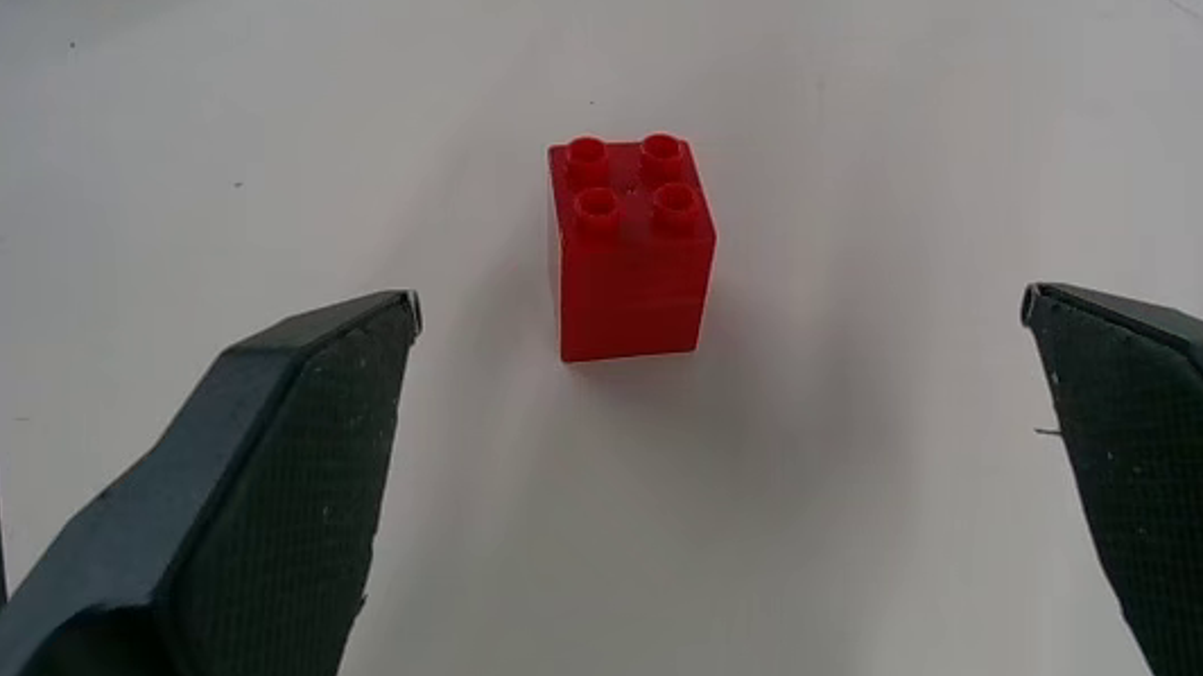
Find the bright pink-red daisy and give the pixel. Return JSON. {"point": null}
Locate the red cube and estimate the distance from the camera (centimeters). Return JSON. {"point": [629, 247], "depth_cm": 17}
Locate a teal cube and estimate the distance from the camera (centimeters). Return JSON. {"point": null, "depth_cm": null}
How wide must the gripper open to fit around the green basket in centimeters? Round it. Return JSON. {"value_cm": null}
